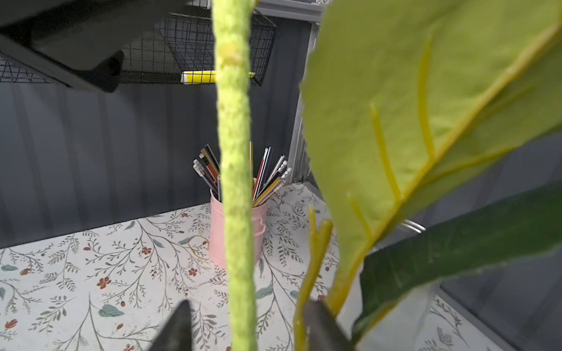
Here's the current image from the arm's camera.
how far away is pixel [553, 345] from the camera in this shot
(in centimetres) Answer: Around 42.5 centimeters
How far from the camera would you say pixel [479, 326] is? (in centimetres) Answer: Around 46.5 centimeters
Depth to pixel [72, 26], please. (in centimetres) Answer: Around 7.1 centimeters
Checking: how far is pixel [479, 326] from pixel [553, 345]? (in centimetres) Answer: Around 7.6 centimeters
